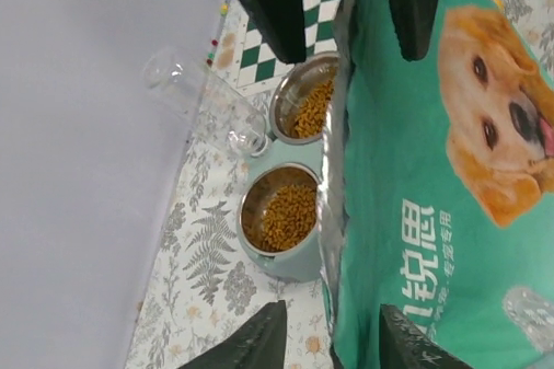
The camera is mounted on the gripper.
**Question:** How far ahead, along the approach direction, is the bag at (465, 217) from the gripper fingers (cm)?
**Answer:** 6.7 cm

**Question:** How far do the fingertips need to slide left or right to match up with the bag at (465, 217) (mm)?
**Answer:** 60 mm to the right

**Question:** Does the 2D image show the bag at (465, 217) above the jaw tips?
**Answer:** yes

